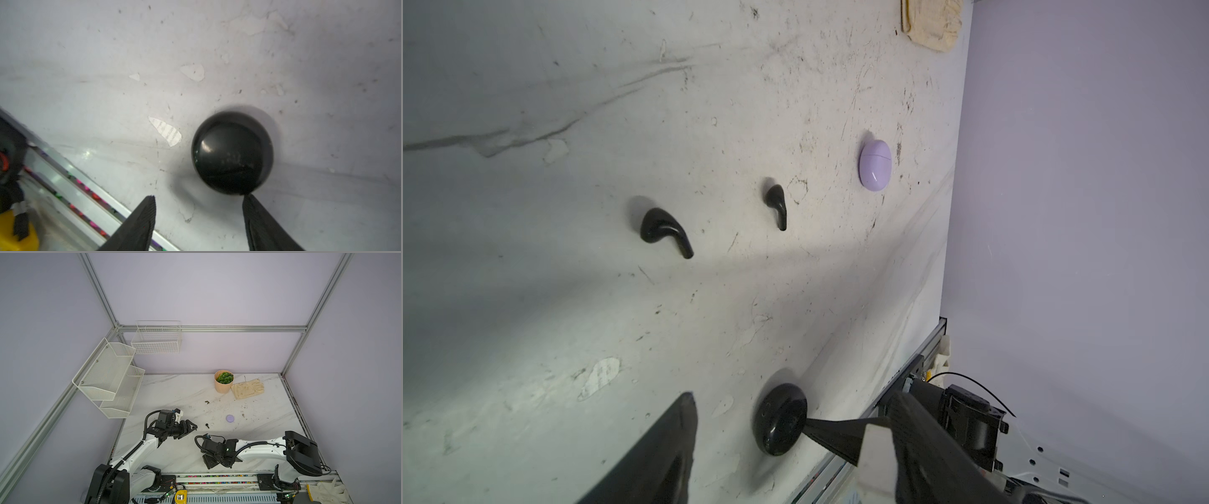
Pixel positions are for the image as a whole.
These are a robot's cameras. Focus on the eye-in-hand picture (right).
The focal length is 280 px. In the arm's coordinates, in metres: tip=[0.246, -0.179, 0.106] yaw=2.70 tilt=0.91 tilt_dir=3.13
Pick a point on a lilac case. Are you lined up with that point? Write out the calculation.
Lilac case: pixel (874, 164)
Going straight down, the gripper lands at: (662, 333)
Error right in the image ≈ 0.210 m
Error up in the image ≈ 0.104 m
Image right, in the arm's axes = (cos(yaw), sin(yaw)) = (cos(2.70), sin(2.70)) = (-0.904, 0.427)
Image up, in the arm's axes = (-sin(yaw), cos(yaw)) = (-0.427, -0.904)
Move = error right · image right + error up · image up = 0.210 · (-0.904, 0.427) + 0.104 · (-0.427, -0.904) = (-0.234, -0.004) m
Goal = tip + move = (0.246, -0.179) + (-0.234, -0.004) = (0.012, -0.183) m
Distance to move = √((-0.234)² + (-0.004)²) = 0.234 m
Lined up (within 0.02 m)? 0.234 ≥ 0.02, so no
